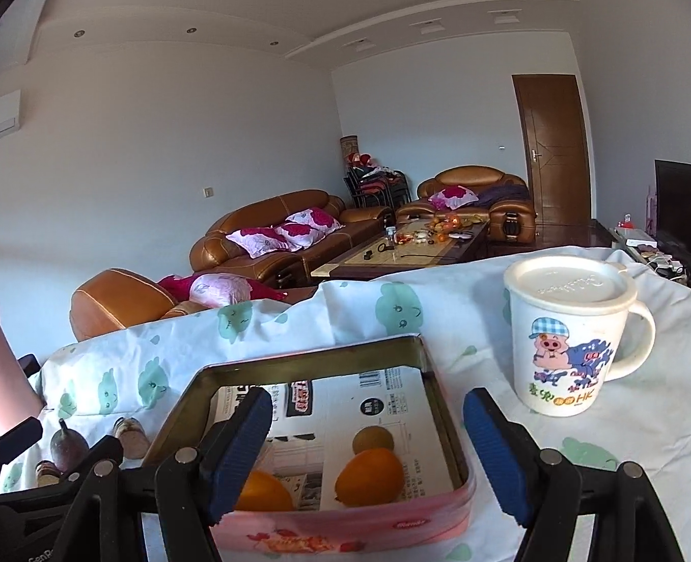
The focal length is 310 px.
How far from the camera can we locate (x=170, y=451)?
17.8cm

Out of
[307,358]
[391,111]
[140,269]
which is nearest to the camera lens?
[307,358]

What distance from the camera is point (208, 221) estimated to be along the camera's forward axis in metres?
2.708

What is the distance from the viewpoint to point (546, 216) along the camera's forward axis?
3518 millimetres

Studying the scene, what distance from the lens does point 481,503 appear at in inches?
5.17

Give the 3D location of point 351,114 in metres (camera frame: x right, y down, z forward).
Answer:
(0.056, -2.528, 4.264)

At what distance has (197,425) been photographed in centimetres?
22.6

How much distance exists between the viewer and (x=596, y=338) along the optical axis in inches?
5.39

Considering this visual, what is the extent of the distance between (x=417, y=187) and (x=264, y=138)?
219.1 cm

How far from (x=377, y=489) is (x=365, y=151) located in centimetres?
472.0

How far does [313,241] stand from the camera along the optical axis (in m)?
2.735

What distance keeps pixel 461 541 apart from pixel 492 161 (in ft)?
14.177

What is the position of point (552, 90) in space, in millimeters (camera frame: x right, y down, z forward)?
(2601, -2578, 2853)

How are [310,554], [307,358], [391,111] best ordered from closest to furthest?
[310,554] < [307,358] < [391,111]

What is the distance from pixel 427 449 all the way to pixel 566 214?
174.30 inches

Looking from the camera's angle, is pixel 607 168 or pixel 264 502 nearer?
pixel 264 502

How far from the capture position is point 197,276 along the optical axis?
4.823ft

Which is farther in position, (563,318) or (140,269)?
(140,269)

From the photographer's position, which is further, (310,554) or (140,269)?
(140,269)

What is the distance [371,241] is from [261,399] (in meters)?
2.118

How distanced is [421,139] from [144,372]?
14.346ft

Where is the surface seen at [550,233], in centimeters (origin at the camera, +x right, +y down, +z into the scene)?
(250.2, -64.1, 322.8)

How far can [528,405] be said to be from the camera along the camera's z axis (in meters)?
0.190
